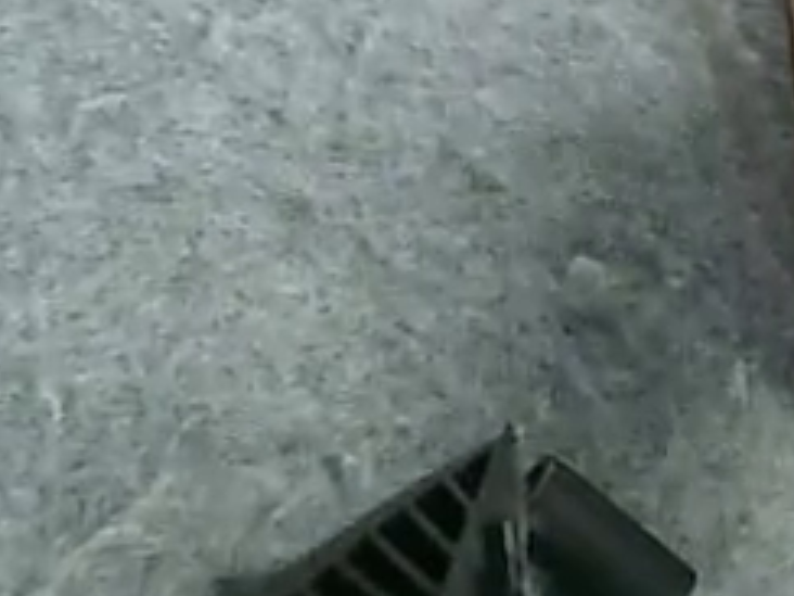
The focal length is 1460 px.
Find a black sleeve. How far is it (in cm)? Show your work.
Location: (613, 555)
Edges: (560, 593), (629, 515)
Size in the image = √((629 − 560)² + (593 − 515)²) = 104 px
Real size ≈ 1.8 cm
Depth = focal length × real size ÷ size in the image = 1460 × 1.8 ÷ 104 = 25.3 cm
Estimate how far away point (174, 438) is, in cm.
24.0
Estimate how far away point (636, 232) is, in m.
0.315
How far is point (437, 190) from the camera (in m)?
0.294
